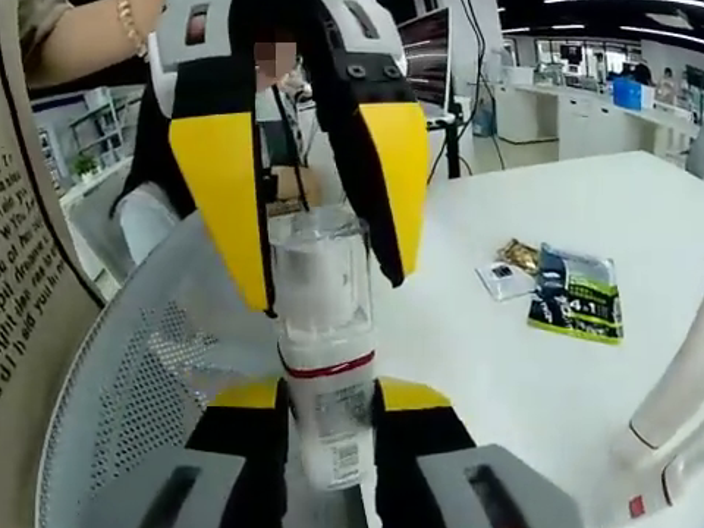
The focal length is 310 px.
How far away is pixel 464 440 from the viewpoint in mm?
67

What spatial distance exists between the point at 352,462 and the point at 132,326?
0.149 metres

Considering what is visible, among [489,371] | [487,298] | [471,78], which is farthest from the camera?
[471,78]

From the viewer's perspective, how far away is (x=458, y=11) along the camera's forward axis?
2.925 metres

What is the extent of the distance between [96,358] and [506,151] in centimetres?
348.0

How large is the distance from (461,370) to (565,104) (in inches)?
119.30

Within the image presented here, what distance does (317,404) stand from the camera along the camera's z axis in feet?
0.283

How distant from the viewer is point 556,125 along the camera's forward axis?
284.2 cm

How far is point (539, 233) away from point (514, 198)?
0.423 ft

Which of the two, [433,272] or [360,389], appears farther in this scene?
[433,272]

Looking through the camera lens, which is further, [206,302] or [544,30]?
[544,30]

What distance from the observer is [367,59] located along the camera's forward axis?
82 mm

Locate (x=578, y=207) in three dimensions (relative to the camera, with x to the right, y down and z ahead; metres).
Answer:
(0.415, -0.093, 0.445)

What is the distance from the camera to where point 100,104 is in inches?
135.58

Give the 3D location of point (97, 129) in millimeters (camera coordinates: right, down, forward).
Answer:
(-4372, -2243, 3588)

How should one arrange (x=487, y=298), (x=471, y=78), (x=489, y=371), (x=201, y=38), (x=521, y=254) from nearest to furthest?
(x=201, y=38) → (x=489, y=371) → (x=487, y=298) → (x=521, y=254) → (x=471, y=78)

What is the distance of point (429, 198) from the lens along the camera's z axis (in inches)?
22.18

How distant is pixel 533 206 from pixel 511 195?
0.055 m

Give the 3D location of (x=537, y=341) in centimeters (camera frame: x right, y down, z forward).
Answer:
(18.3, 7.8, 25.8)

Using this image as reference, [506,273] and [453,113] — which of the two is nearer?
[506,273]

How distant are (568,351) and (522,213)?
29.2cm

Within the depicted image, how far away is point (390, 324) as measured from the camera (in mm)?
320

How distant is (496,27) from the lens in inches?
118.11
